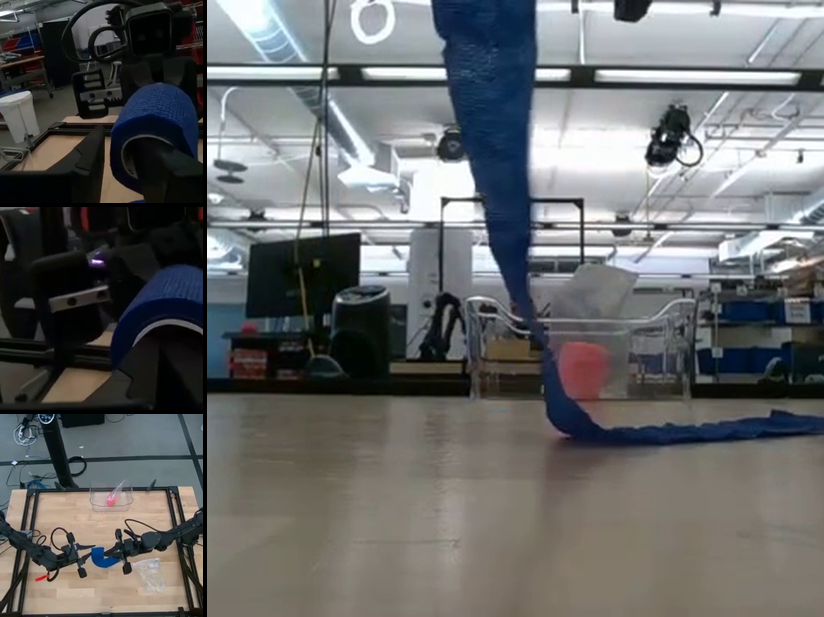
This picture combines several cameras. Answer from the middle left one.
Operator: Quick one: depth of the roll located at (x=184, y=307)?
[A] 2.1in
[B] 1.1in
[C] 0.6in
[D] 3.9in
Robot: [D]
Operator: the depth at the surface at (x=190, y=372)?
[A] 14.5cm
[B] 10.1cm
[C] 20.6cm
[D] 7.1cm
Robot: [D]
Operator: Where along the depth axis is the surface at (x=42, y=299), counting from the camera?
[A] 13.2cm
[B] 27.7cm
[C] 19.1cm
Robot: [C]
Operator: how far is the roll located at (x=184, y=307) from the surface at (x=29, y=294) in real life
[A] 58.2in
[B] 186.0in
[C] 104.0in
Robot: [A]
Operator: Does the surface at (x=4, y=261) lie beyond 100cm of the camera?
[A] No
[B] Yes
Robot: [B]
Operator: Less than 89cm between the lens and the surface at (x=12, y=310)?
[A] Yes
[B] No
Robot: [B]
